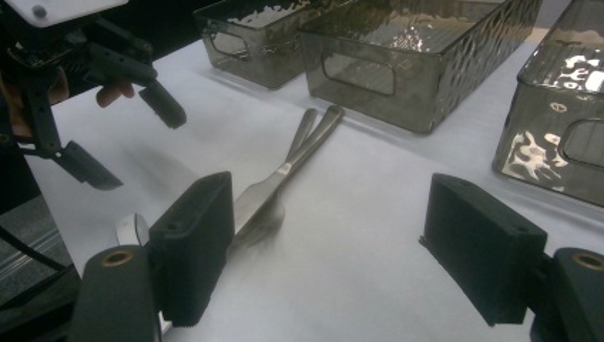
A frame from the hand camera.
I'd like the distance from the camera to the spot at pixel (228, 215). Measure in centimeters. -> about 9.2 cm
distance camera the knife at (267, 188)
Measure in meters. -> about 0.243 m
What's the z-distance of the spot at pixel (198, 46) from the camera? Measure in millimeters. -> about 539 mm
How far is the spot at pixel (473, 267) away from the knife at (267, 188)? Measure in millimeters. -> about 178 mm
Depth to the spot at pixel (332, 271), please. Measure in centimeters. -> about 20.0 cm
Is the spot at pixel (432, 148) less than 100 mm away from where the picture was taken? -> no
